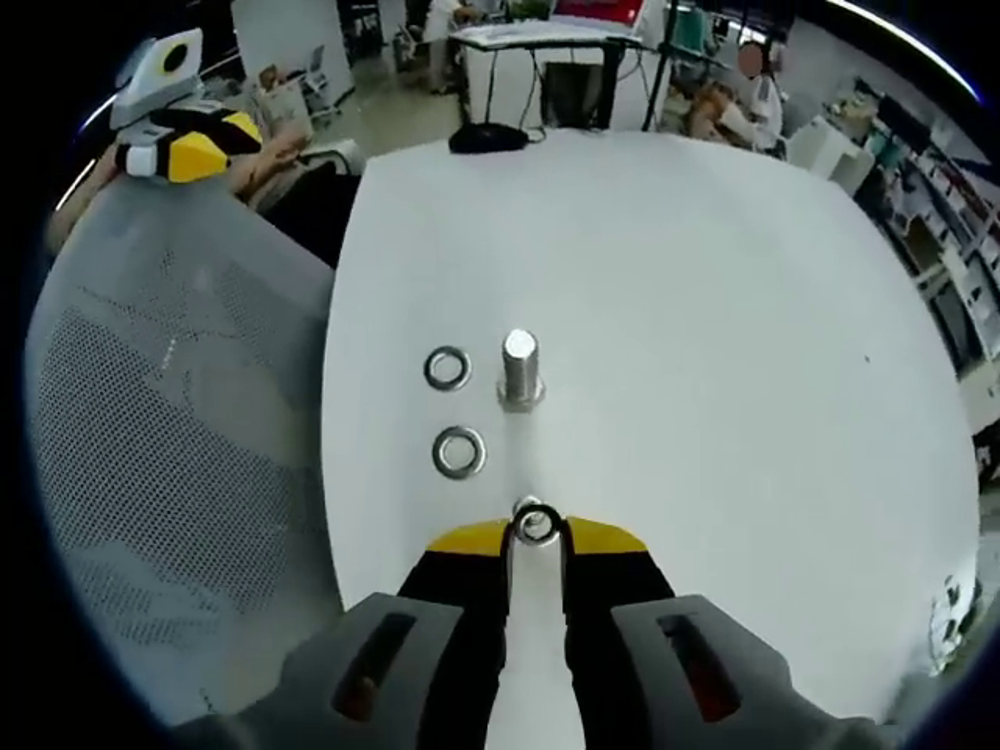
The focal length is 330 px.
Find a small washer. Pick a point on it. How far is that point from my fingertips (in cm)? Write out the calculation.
Where the fingertips would meet: at (551, 511), depth ≈ 12.8 cm
Small washer: at (446, 352), depth ≈ 24.7 cm
Ahead = object depth - fingertip depth = 24.7 - 12.8 = 11.9 cm
Right of the fingertips ≈ -7.0 cm
Down from the fingertips ≈ -7.3 cm
Straight-line distance = √(ahead² + right² + down²) = √(11.9² + (-7.0)² + (-7.3)²) = 15.6 cm
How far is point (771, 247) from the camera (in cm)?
32.2
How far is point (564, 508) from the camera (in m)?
0.201
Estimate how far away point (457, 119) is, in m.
2.156
